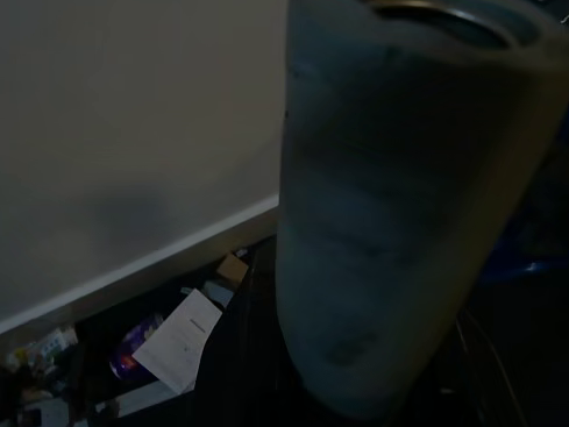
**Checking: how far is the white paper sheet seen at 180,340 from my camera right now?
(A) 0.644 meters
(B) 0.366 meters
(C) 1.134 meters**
A

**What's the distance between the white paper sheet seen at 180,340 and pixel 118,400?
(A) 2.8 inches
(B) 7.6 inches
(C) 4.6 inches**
C

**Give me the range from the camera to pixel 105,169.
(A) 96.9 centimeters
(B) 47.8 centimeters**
B

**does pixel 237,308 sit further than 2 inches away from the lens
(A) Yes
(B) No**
A

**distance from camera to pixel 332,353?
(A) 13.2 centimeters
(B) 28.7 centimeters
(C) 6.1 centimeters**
C

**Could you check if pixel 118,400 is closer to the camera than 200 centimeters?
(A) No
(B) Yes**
B

